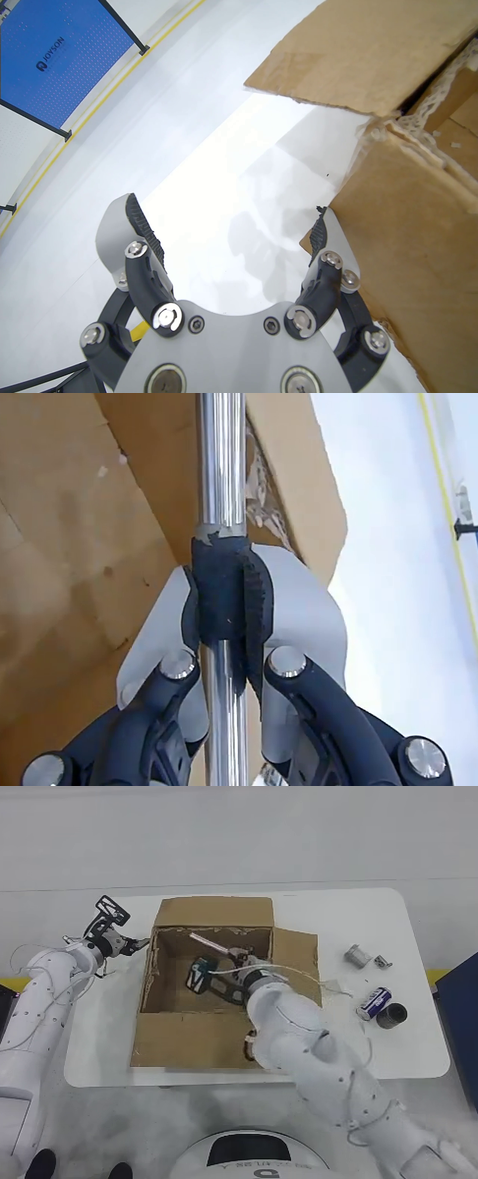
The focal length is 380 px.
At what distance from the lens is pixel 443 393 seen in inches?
93.38

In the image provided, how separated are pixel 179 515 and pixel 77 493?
0.281ft

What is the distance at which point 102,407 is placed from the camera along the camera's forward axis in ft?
1.09

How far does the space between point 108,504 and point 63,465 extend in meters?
0.05

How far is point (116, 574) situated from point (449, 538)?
9.243 ft

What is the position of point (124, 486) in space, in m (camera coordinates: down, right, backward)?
(-0.093, -0.110, -0.351)

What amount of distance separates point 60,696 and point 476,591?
11.209 ft

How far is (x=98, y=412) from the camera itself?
332 millimetres

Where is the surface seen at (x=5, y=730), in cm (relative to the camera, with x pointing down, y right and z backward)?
(10.7, -17.6, -29.6)

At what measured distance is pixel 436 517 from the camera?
246.6 centimetres

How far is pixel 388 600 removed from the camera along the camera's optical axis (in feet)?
6.66

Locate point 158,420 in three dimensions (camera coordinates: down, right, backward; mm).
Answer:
(-135, -70, -302)

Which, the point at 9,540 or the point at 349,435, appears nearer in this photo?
the point at 9,540

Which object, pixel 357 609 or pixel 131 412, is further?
pixel 357 609

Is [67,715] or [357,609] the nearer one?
[67,715]

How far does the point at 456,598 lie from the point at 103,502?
2.96 m

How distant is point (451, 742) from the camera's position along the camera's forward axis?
8.908 ft

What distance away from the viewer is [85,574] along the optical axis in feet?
1.09

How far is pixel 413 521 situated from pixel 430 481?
1.353 feet

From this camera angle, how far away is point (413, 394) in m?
2.21

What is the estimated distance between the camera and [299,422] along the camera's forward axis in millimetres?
286
